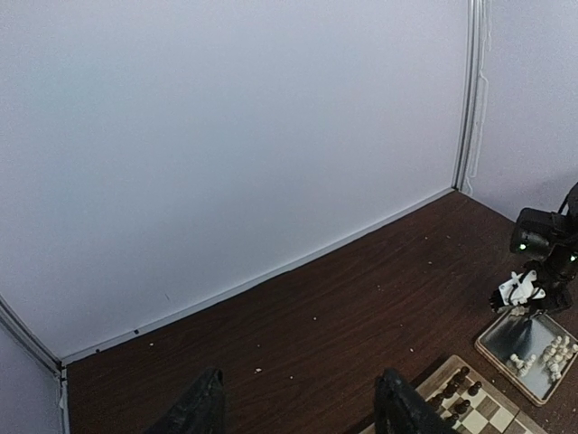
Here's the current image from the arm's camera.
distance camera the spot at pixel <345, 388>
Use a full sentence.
The estimated depth of the spot at pixel <345, 388> from the camera is 411 mm.
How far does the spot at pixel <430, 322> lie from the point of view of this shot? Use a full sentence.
From the viewpoint of this photo, the spot at pixel <430, 322> is 488 mm away.
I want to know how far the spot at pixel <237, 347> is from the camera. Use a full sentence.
Measured from the camera, the spot at pixel <237, 347> is 487 mm away.
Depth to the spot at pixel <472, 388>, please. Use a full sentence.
As far as I can tell, the spot at pixel <472, 388> is 342 mm from the camera.
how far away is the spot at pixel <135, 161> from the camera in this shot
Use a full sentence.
The spot at pixel <135, 161> has a depth from the camera of 410 mm.
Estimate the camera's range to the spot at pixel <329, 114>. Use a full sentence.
Looking through the camera, the spot at pixel <329, 114> is about 545 mm away.
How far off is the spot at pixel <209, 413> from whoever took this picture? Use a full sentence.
The distance between the lens and the spot at pixel <209, 413> is 76 mm.
